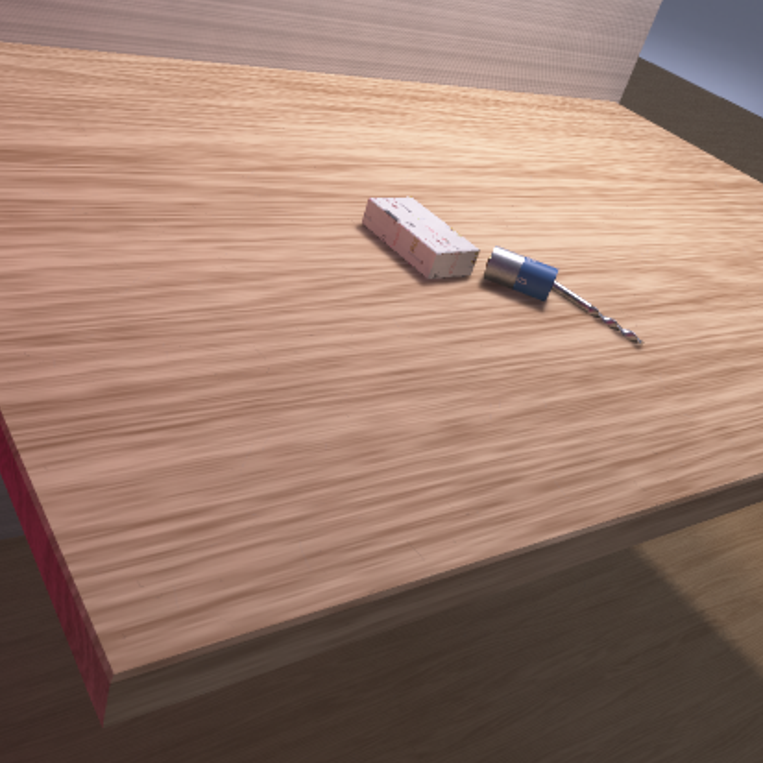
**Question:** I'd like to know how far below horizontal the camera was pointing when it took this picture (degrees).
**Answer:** Approx. 32°.

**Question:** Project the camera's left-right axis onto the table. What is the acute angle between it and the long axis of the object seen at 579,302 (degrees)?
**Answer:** Approx. 47°.

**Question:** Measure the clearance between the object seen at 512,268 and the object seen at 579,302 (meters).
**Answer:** Approx. 0.010 metres.

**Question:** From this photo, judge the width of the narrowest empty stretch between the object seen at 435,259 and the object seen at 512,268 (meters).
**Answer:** Approx. 0.008 metres.

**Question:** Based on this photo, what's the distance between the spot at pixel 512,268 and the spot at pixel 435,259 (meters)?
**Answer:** Approx. 0.061 metres.

